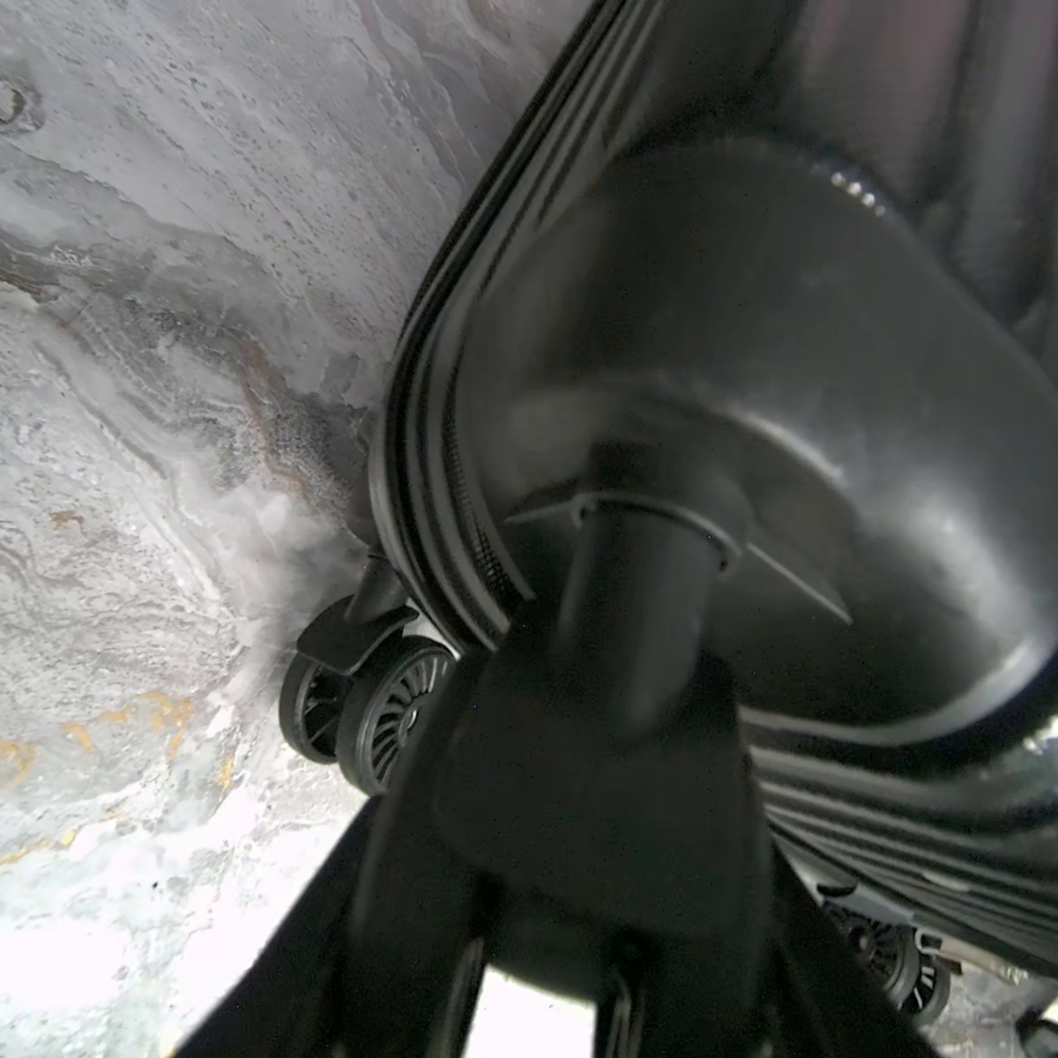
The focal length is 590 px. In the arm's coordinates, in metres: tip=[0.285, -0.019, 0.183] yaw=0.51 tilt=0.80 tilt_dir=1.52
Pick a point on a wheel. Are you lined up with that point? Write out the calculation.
Wheel: at (405, 670)
Where the gripper would land if lowered vertically: (380, 723)
Gap right in the image ≈ 0.008 m
Gap up in the image ≈ 0.016 m
Image right, in the arm's axes = (cos(yaw), sin(yaw)) = (cos(0.51), sin(0.51)) = (0.873, 0.488)
Image up, in the arm's axes = (-sin(yaw), cos(yaw)) = (-0.488, 0.873)
Move = gap right × image right + gap up × image up = 0.008 × (0.873, 0.488) + 0.016 × (-0.488, 0.873) = (-0.001, 0.018) m
Target = tip + move = (0.285, -0.019) + (-0.001, 0.018) = (0.284, -0.001) m
Length of the move = √((-0.001)² + 0.018²) = 0.018 m
Lined up (within 0.02 m)? 0.018 < 0.02, so yes
